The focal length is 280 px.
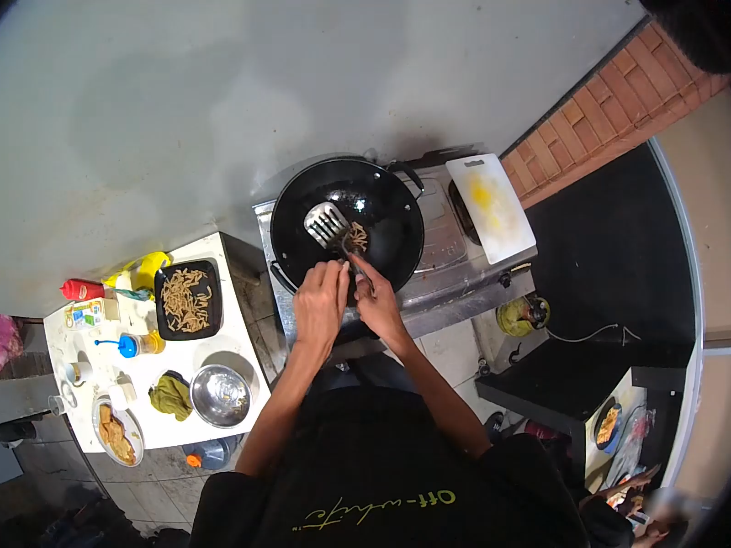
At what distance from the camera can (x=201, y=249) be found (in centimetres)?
73.5

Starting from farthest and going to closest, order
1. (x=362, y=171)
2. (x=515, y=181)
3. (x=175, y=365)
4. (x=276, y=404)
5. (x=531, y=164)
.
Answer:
1. (x=515, y=181)
2. (x=531, y=164)
3. (x=175, y=365)
4. (x=362, y=171)
5. (x=276, y=404)

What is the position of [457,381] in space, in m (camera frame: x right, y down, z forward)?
(0.552, 0.634, 1.523)

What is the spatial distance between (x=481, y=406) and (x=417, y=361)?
1.54m

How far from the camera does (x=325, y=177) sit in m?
0.57

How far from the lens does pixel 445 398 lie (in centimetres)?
37.9

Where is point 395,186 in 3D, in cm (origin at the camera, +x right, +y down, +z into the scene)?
(6.7, -19.3, 59.8)

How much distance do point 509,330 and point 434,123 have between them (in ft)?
4.00

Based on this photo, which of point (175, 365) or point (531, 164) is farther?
point (531, 164)

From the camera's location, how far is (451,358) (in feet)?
5.09

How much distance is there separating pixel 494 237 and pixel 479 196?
11.4 cm

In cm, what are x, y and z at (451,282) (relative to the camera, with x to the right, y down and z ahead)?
(22.1, 2.2, 70.3)

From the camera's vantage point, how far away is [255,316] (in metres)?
1.45

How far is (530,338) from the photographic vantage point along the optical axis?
154.5 cm

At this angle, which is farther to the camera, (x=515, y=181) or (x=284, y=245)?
(x=515, y=181)

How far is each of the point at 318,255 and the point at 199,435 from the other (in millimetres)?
671

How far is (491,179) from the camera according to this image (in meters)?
0.70

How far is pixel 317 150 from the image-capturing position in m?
0.58

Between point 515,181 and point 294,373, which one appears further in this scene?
point 515,181

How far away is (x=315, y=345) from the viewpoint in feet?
1.31

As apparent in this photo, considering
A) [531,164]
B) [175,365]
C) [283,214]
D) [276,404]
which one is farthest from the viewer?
[531,164]

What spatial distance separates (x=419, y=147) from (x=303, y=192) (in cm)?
37.7

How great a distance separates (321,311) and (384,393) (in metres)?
0.28
